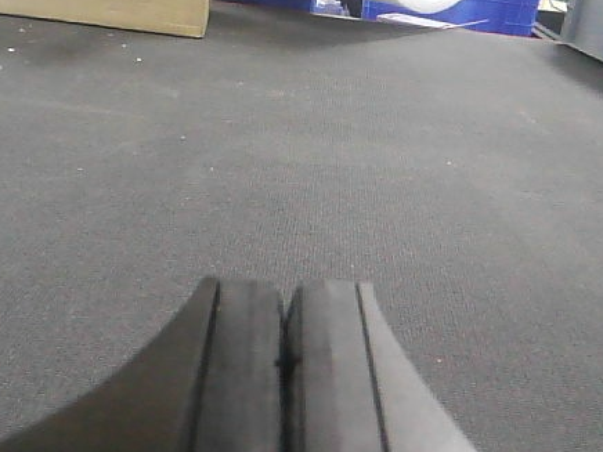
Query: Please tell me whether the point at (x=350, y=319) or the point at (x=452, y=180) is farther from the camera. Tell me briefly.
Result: Probably the point at (x=452, y=180).
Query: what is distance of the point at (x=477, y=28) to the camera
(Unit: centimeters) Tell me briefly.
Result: Depth: 153.9 cm.
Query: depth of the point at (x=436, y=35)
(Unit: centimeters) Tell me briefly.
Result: Looks like 121.3 cm.
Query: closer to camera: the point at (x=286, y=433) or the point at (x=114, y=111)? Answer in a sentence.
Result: The point at (x=286, y=433) is nearer the lens.
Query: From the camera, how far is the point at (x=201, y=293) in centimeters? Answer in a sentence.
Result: The depth is 10.7 cm.
